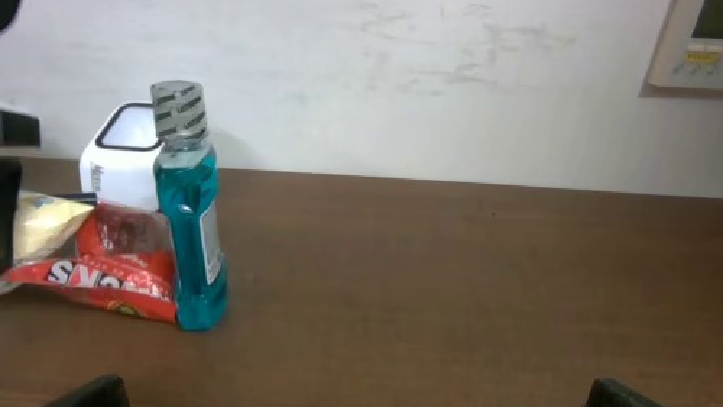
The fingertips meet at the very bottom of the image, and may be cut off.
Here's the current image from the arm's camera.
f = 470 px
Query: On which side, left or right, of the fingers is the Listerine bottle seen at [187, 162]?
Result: left
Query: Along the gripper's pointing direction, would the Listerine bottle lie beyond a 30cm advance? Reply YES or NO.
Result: NO
